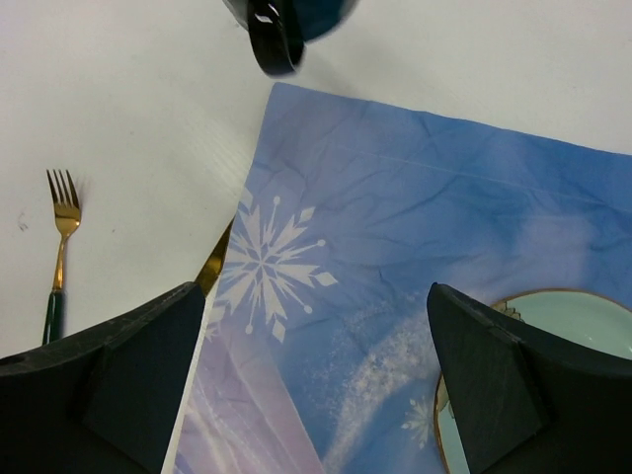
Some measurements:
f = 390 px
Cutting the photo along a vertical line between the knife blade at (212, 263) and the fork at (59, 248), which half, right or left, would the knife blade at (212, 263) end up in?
Right.
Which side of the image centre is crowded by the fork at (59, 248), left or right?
Left.
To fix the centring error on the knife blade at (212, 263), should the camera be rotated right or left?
Left.
